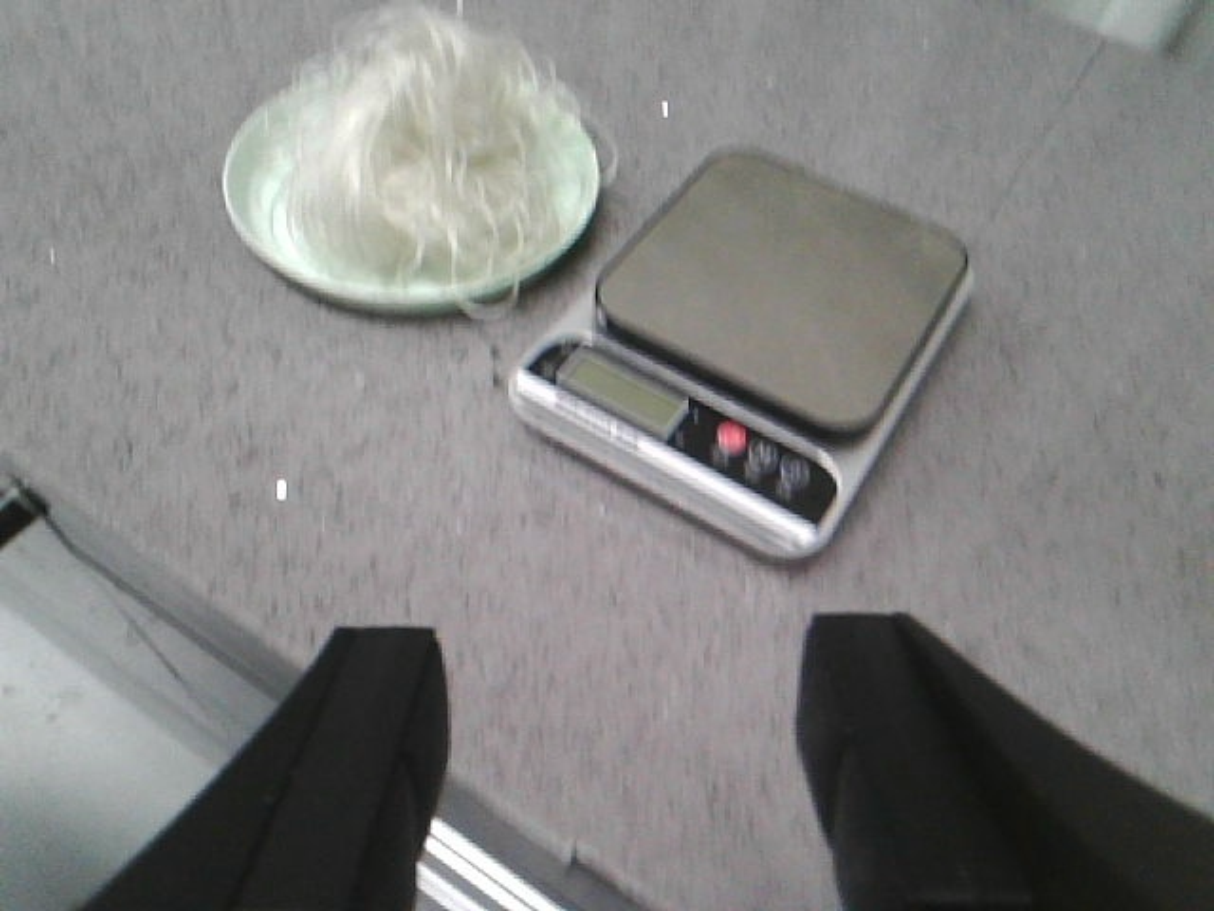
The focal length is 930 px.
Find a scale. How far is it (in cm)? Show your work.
Pixel: (744, 359)
Edges: (614, 258), (896, 419)
Size in the image = √((896 - 614)² + (419 - 258)²) = 325 px
Real size ≈ 14.2 cm
Depth = focal length × real size / size in the image = 930 × 14.2 / 325 = 40.6 cm
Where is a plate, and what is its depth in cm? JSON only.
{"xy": [258, 156], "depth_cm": 47.7}
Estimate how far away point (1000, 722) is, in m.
0.085
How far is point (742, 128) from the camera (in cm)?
54.6
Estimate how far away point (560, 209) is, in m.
0.459
